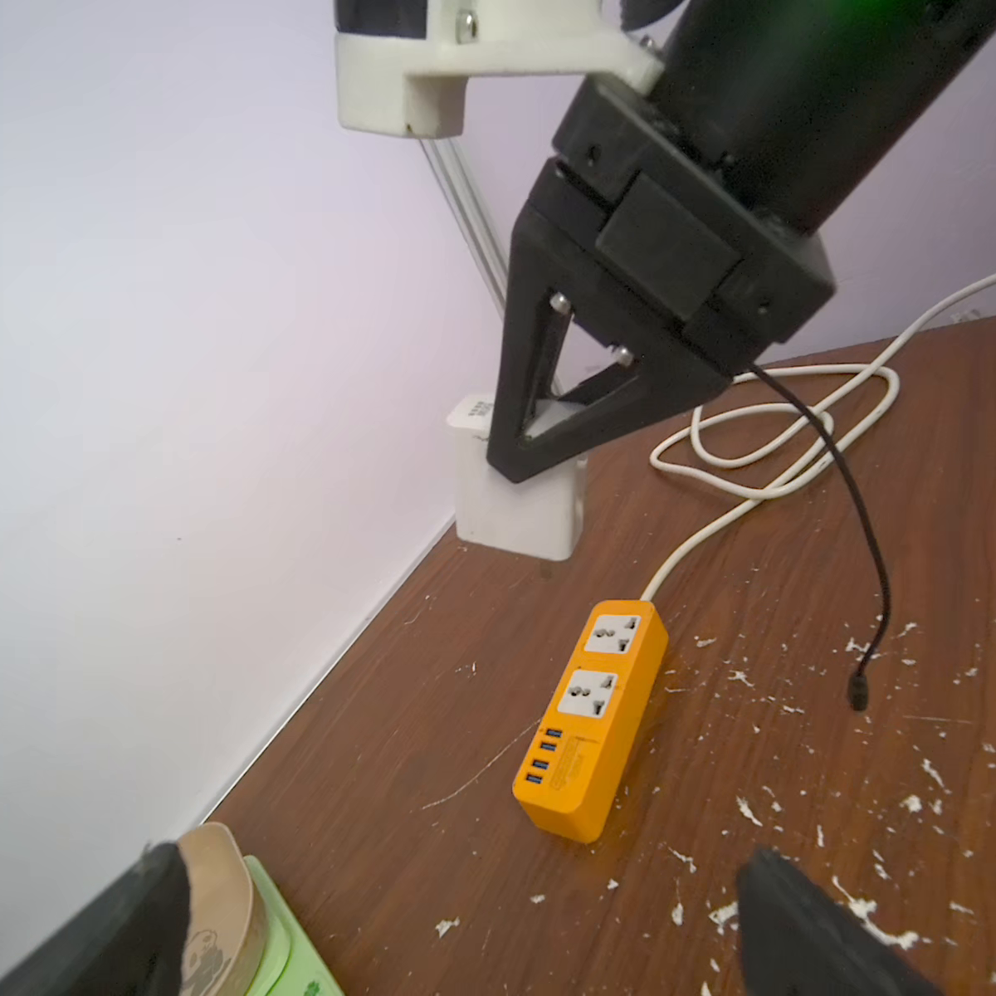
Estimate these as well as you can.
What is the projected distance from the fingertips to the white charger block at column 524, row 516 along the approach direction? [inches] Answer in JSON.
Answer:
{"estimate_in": 5.1}
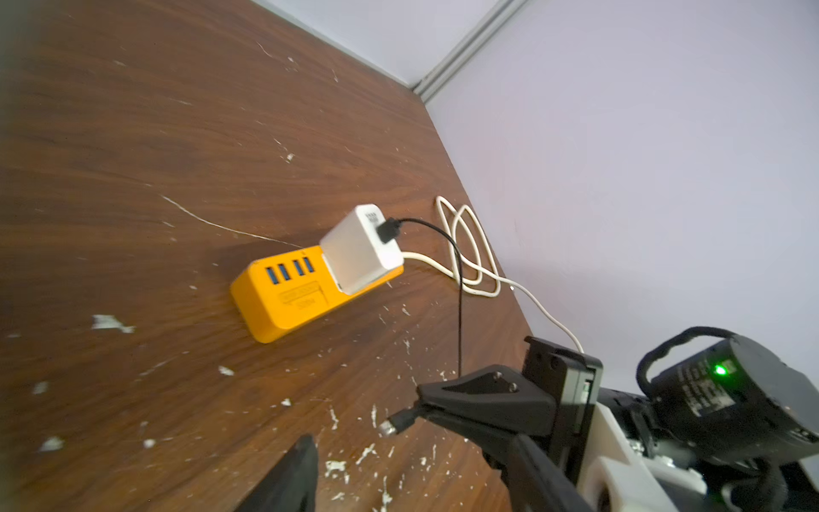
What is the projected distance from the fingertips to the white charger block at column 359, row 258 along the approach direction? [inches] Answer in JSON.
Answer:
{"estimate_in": 5.5}
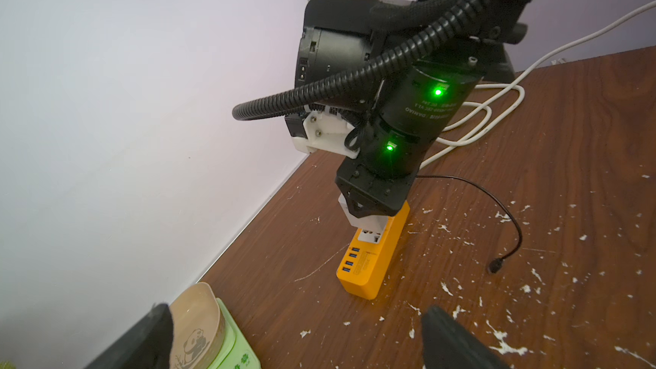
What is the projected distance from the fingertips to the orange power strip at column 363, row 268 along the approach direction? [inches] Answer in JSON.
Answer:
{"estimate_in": 7.1}
